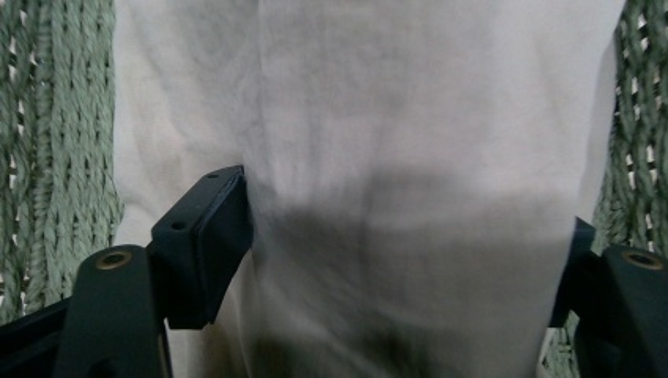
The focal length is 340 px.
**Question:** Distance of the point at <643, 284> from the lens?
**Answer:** 0.061 meters

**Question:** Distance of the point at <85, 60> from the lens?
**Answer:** 0.154 meters

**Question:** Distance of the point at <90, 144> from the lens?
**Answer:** 0.152 meters

